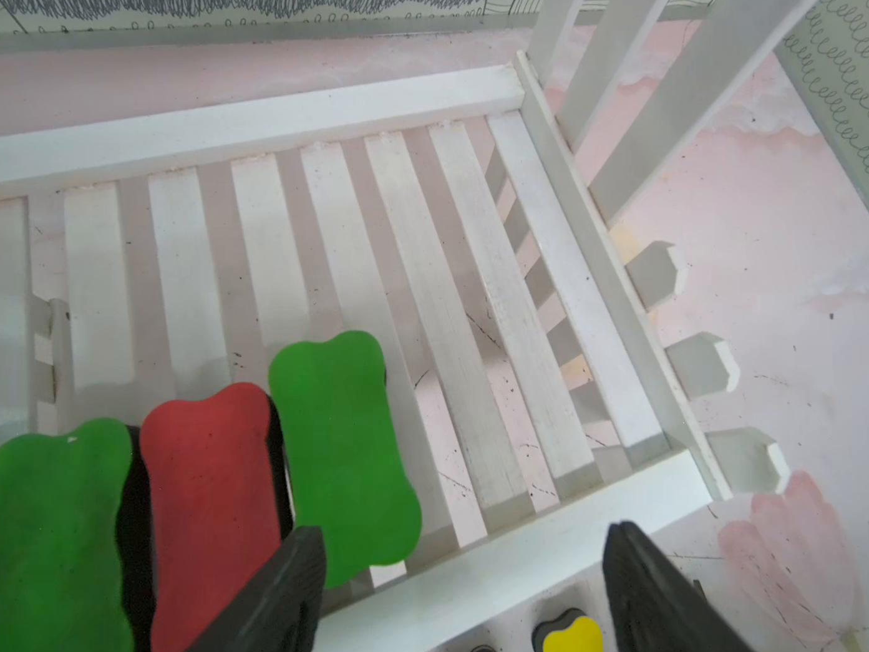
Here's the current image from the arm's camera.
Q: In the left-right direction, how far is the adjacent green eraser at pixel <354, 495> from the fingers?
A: Left: 1.4 in.
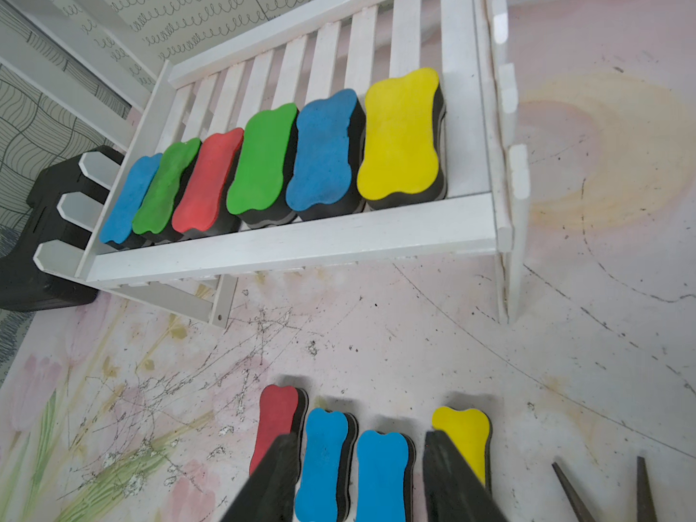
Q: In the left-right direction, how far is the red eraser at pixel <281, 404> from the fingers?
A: Left: 2.5 in.
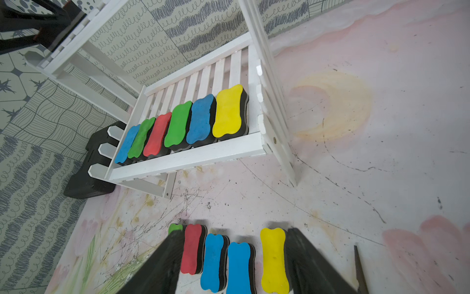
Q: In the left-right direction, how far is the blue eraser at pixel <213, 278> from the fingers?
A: Left: 1.2 in.
